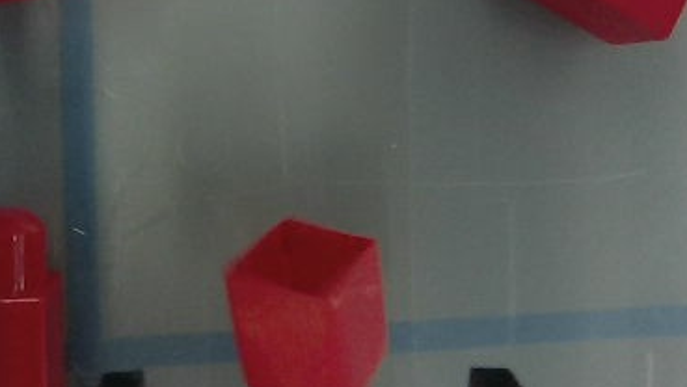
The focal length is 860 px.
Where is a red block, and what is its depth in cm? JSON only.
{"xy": [306, 333], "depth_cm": 21.8}
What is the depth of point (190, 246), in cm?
26.2
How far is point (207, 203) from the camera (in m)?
0.262
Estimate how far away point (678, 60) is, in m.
0.276
